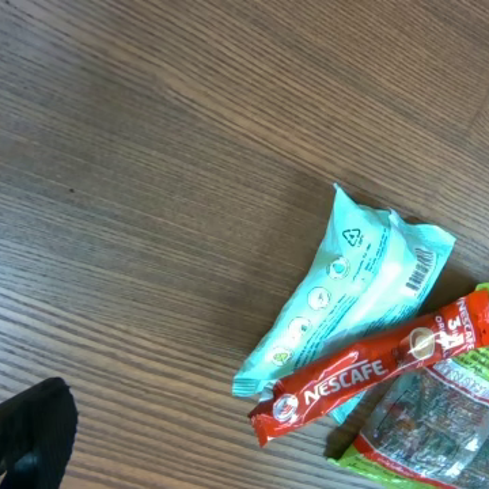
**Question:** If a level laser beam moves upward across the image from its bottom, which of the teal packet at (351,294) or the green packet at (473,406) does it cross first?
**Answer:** the green packet

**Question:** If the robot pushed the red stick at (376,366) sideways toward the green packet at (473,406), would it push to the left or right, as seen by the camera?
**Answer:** right

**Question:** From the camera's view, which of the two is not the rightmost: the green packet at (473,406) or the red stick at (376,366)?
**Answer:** the red stick

